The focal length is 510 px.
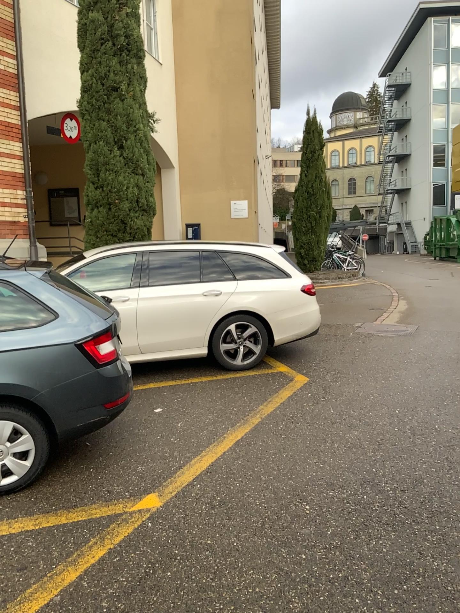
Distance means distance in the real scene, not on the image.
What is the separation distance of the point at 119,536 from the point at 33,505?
0.68 m

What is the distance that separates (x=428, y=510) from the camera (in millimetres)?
2879

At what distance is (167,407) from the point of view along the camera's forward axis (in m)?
4.55

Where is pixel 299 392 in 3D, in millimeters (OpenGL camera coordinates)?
(664, -876, -4820)

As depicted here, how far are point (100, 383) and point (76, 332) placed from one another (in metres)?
0.37

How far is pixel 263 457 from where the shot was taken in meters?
3.60

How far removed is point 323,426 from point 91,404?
1826 millimetres

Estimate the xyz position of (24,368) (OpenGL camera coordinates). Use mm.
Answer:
(-1270, -428, -3170)

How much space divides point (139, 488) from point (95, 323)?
46.0 inches

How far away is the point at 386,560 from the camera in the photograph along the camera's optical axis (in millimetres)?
2490

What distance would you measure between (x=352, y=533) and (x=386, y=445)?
1.13m

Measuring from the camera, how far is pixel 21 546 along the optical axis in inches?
105

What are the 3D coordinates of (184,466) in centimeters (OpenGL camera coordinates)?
(-30, -114, -347)

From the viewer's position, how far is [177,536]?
8.91ft

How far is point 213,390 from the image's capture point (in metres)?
4.97

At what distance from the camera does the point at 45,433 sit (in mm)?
3334

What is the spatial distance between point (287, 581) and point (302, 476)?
980 mm

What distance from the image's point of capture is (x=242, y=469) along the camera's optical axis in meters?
3.44
